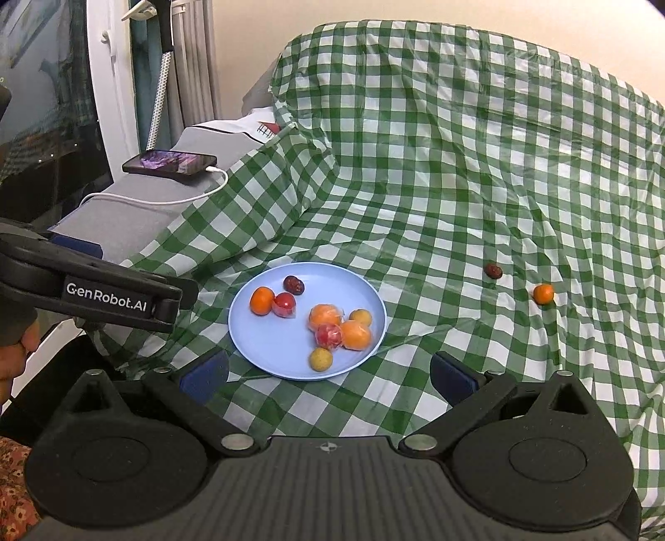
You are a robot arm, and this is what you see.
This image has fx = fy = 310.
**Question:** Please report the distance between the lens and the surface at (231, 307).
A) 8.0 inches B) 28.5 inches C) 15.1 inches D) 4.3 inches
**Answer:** C

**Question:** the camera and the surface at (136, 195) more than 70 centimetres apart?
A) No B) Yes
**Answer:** A

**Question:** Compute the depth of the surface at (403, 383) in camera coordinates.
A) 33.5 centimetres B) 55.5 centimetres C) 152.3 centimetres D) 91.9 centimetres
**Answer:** A

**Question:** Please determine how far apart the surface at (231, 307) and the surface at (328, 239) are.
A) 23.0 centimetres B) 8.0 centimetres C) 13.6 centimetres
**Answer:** A

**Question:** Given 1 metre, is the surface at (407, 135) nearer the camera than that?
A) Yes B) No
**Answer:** A

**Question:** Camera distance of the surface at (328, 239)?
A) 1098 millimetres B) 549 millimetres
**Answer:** B

